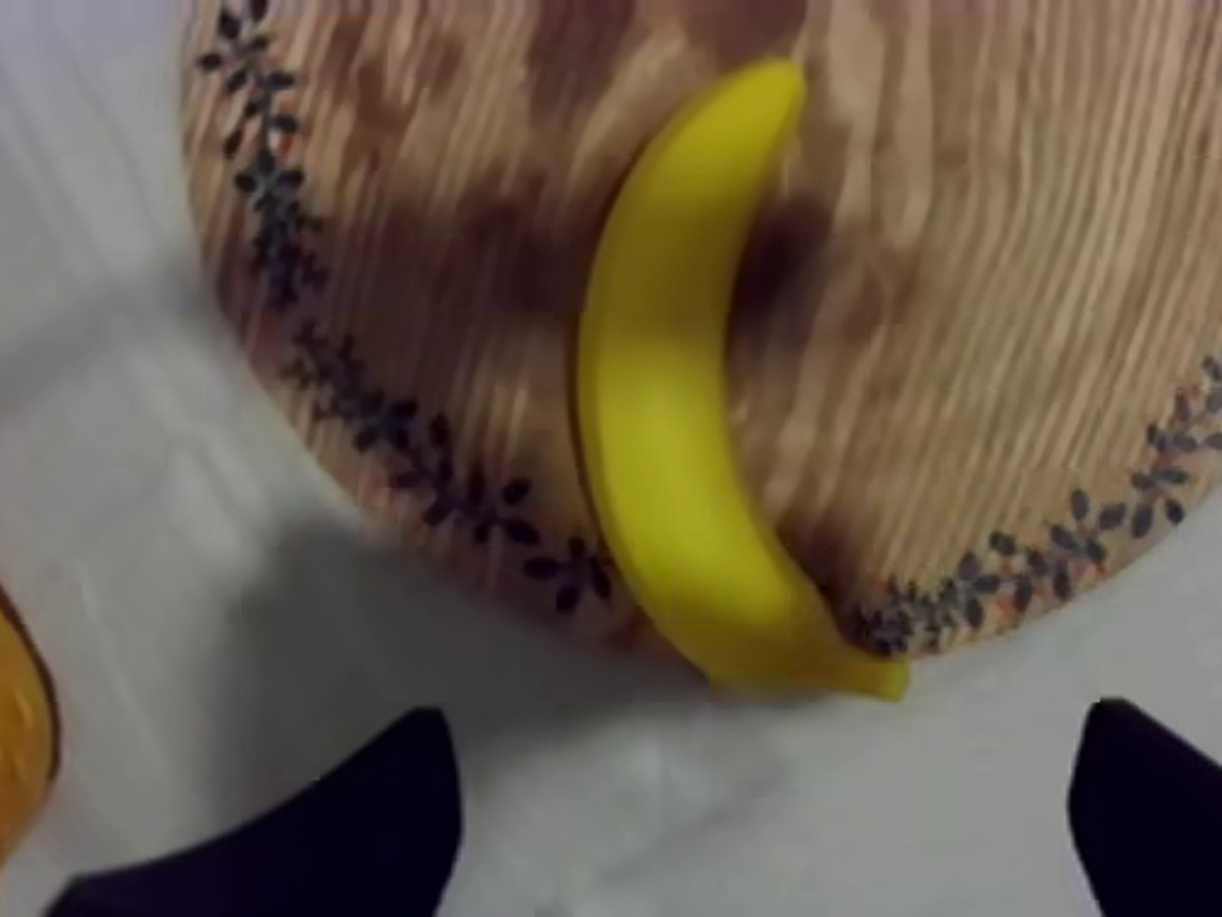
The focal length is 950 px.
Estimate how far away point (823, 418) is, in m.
0.238
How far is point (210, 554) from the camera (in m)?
0.244
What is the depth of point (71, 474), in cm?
23.4
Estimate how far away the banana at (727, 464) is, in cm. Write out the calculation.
True size ≈ 13.5 cm
Endpoints: (667, 128), (767, 687)
Apparent size = sqrt((767 - 667)^2 + (687 - 128)^2) = 568 px
Depth = focal length * true size / apparent size = 950 * 13.5 / 568 = 22.6 cm
